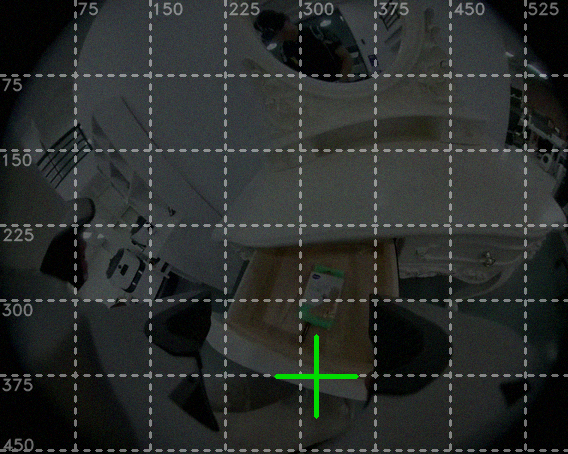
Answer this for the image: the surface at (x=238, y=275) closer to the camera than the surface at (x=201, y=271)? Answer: No.
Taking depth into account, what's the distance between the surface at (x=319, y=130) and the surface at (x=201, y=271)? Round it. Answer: 56 inches.
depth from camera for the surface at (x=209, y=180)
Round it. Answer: 36 inches.
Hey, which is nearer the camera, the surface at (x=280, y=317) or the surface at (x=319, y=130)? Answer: The surface at (x=280, y=317).
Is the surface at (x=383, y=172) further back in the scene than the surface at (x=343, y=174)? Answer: No.
